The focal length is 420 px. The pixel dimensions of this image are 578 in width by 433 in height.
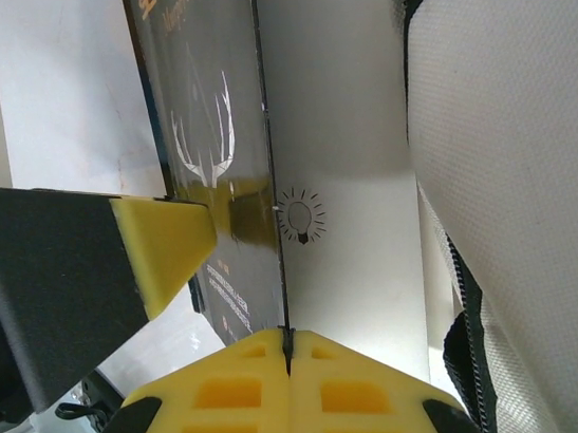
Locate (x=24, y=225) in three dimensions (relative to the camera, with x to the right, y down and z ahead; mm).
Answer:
(-64, 2, 99)

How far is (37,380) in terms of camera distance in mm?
100

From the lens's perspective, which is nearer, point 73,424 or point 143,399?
point 143,399

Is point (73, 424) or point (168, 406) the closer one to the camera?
point (168, 406)

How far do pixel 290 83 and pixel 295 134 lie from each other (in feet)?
0.069

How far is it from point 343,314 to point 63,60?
0.833 ft

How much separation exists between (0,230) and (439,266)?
0.451 feet

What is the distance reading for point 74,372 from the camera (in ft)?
0.344

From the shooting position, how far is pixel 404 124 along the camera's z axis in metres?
0.147

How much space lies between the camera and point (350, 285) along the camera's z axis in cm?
18.3

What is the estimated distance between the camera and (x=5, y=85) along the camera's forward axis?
353 mm

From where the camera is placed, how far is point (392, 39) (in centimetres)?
14.1

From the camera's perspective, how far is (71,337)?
10.4 cm

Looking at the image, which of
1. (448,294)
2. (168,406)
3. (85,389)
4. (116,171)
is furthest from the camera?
(85,389)

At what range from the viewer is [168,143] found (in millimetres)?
210

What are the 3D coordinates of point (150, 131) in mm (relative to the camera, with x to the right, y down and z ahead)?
(-82, -50, 242)

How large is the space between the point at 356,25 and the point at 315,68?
0.023 metres

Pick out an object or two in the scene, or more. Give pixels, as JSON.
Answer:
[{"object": "black glossy book", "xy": [198, 109]}, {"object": "cream fabric student bag", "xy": [520, 162]}]
